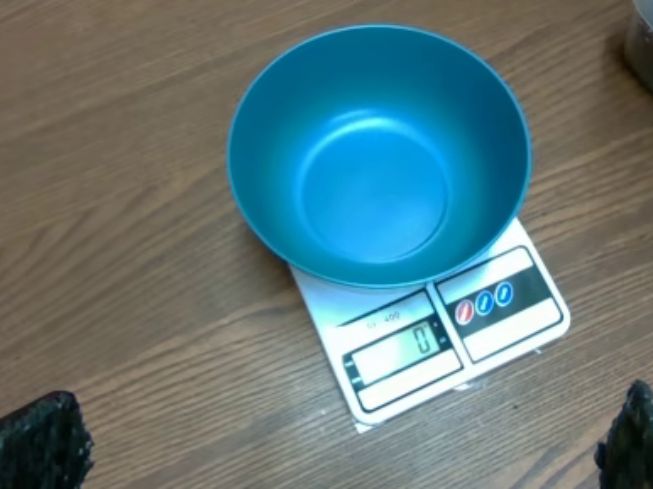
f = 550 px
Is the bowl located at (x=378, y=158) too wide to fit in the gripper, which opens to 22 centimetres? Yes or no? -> No
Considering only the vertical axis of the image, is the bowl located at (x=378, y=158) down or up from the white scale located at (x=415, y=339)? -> Up
